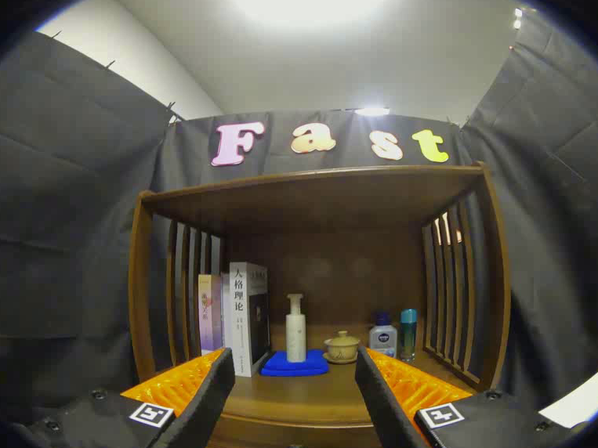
Input: what is distance of the brown wooden cabinet at (311, 200) to the camera
Give it in centimetres.
Output: 42.5 centimetres
Input: Give the depth of the white pump bottle at (295, 328) relative to the camera. Give it in centimetres.
Output: 49.6 centimetres
Input: Tell me how far it is between the white pump bottle at (295, 328) and the surface at (126, 345). Give it in centimetres.
Output: 70.0 centimetres
